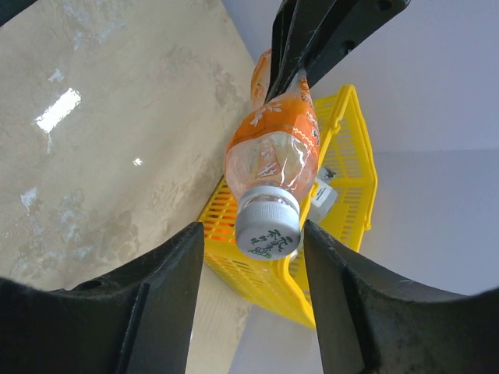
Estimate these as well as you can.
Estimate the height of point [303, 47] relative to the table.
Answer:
14.0 inches
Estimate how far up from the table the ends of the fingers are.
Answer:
14.0 inches
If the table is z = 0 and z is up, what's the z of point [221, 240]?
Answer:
3.8 inches
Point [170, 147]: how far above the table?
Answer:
0.0 inches
